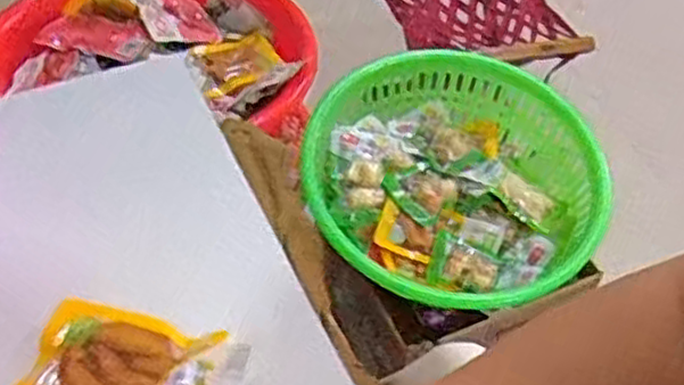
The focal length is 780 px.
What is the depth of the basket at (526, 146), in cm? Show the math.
Edges: (300, 180), (612, 180)
Actual size: about 35.5 cm
Size in pixels = 612 - 300 = 312 px
Distance = focal length * actual size / size in pixels = 780 * 35.5 / 312 = 88.8 cm
